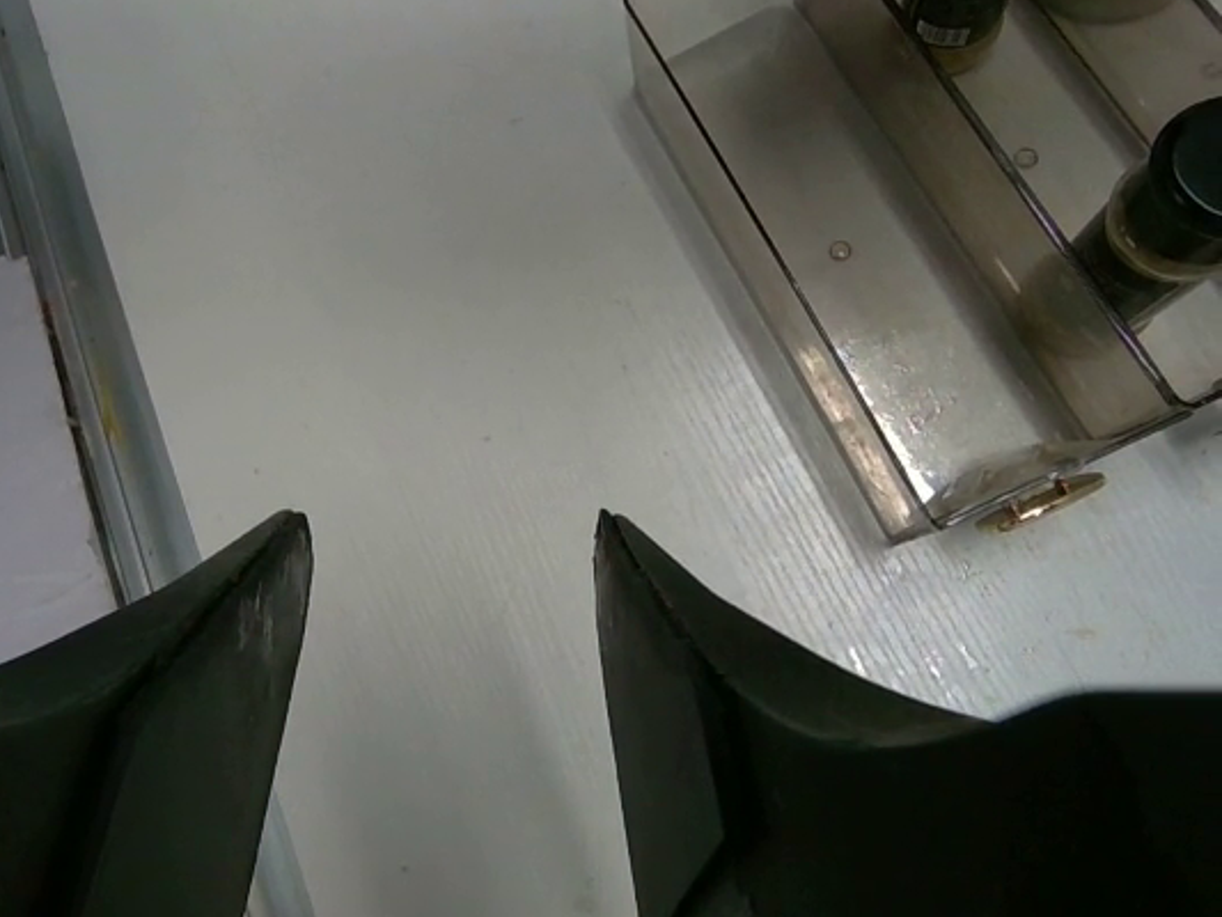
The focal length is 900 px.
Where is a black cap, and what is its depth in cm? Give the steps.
Pixel: (1172, 214)
Edge pixels: (1173, 120), (1173, 260)
Apparent size = 260 - 120 = 140 px
Physical size ≈ 3.8 cm
Depth = focal length * physical size / apparent size = 900 * 3.8 / 140 = 24.4 cm
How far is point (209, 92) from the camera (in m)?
0.439
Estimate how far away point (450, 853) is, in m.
0.336
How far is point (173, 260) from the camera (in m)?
0.422
